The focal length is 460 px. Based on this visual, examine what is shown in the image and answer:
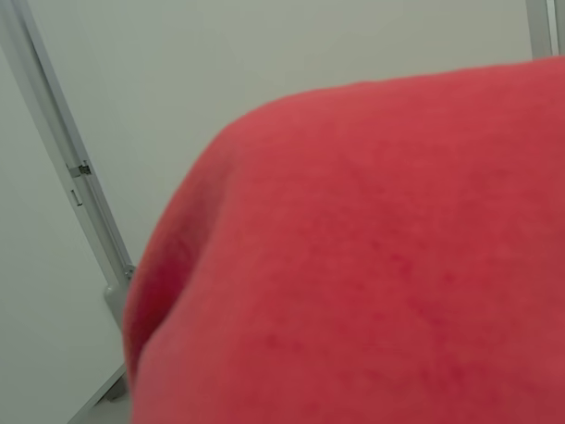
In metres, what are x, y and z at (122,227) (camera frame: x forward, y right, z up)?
(1.139, -0.365, -0.033)

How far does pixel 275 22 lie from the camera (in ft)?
2.683

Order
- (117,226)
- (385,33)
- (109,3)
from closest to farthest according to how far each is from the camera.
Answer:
(385,33)
(109,3)
(117,226)

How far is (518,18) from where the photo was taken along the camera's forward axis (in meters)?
0.675

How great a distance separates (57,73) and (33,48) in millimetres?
75

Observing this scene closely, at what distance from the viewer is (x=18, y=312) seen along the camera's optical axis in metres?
0.875

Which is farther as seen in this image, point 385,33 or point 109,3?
point 109,3

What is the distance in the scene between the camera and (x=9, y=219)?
34.44 inches

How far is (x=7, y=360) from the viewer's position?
0.850 meters

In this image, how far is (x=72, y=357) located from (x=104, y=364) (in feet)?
0.266

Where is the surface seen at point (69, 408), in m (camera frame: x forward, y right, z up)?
(0.947, -0.387, -0.362)

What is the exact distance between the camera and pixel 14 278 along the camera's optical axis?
87.3 centimetres

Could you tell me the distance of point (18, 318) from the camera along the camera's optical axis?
0.874 meters

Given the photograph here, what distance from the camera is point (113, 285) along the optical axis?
1.068 meters

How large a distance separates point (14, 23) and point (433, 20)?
0.786 meters

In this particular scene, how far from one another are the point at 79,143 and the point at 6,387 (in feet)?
1.601

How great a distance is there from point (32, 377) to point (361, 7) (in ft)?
2.825

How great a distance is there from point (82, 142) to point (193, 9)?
40.8cm

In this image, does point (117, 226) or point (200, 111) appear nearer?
point (200, 111)

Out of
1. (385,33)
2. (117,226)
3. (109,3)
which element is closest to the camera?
(385,33)

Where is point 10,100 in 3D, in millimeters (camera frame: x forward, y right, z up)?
(891, -489, 205)

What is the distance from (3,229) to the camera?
33.93 inches
